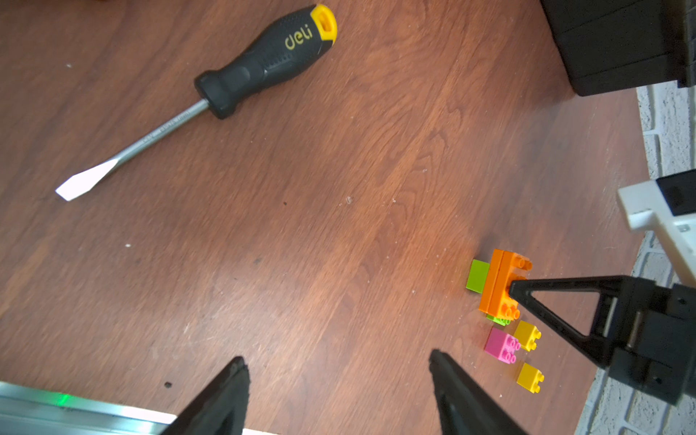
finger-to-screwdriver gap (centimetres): 15.4
